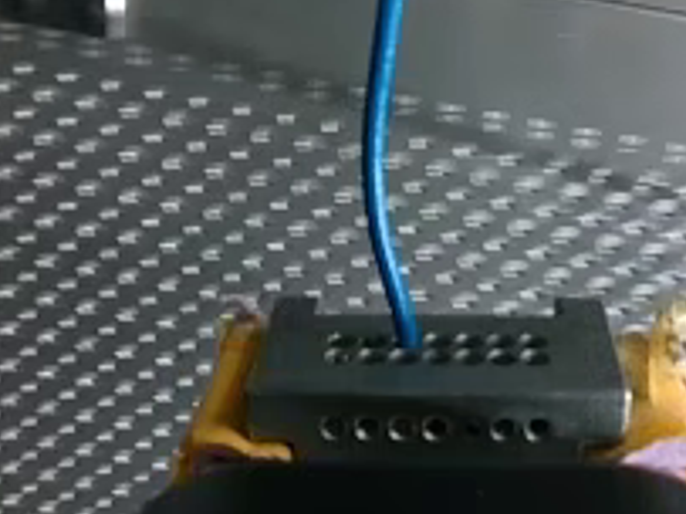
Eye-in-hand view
(1) Estimate the distance between the camera and the point at 393,140.
Options: 17.9 in | 11.9 in | 40.8 in | 27.0 in
Solution: 17.9 in
(2) Please give distance of the point at 572,65 from the point at 393,140.
Options: 2.1 in | 0.8 in | 3.3 in | 1.3 in
Solution: 3.3 in
(3) what is distance of the point at 255,427 to the camera
Options: 4.7 in | 9.5 in
Solution: 4.7 in
(4) How far is the point at 454,299 from me, looking through this camera?
Options: 18.7 in | 31.2 in | 52.3 in
Solution: 18.7 in
